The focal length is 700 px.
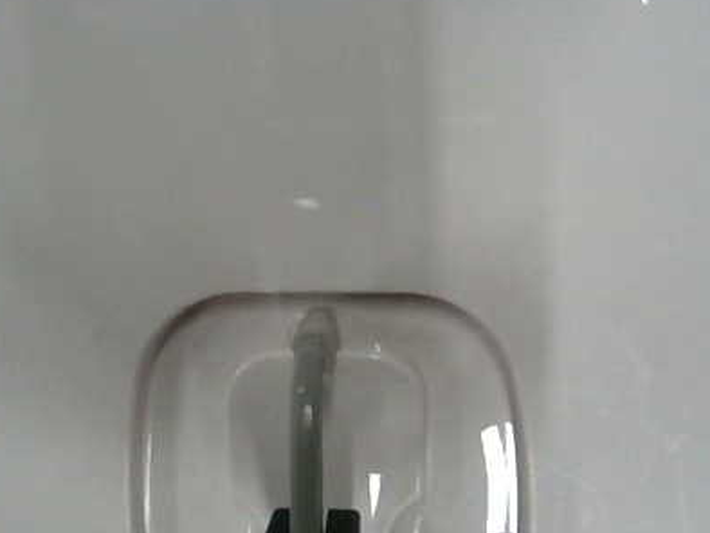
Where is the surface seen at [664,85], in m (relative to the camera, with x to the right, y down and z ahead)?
(0.075, -0.044, 0.171)

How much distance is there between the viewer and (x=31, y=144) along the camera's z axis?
171 mm

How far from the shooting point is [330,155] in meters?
0.165

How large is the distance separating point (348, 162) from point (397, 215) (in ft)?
0.055

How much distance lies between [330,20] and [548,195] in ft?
0.222

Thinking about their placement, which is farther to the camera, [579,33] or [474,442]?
[474,442]

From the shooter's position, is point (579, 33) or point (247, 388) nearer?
point (579, 33)

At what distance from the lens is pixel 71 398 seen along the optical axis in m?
0.180

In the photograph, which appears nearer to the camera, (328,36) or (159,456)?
(328,36)

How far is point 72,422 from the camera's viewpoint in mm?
181

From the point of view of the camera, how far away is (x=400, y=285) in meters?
0.171

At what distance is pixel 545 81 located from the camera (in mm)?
156

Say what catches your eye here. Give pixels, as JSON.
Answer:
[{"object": "thin clear handle", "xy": [309, 413]}]

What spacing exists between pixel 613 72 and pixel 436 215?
0.162 ft

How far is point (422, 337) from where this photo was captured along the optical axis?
0.568 feet

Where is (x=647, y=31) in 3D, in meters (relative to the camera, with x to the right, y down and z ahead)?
(0.070, -0.056, 0.169)

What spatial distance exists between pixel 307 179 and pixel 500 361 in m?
0.065

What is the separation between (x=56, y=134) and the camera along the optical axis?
0.558ft
